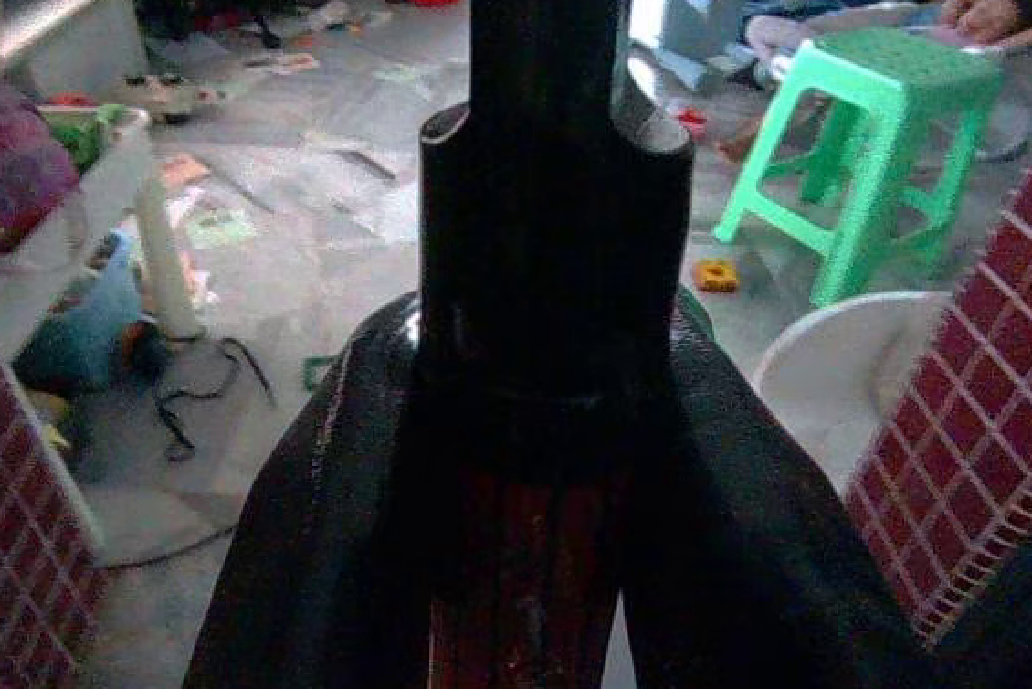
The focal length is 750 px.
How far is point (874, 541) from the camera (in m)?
0.772
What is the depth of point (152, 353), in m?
1.181
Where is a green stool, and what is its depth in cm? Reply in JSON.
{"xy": [890, 79], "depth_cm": 119.8}
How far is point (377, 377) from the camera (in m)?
0.070
